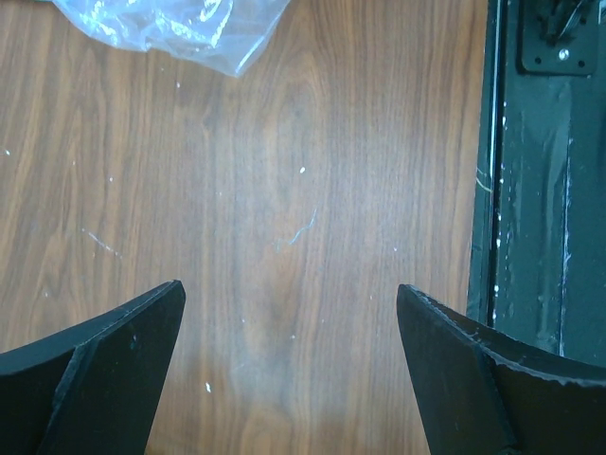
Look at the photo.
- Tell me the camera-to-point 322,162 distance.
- roughly 339 millimeters
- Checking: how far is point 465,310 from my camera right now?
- roughly 337 millimeters
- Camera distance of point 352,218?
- roughly 338 millimeters
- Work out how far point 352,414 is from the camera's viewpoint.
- roughly 330 millimeters
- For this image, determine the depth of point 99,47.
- roughly 340 millimeters
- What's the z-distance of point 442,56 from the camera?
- roughly 346 millimeters
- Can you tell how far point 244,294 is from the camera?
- roughly 333 millimeters
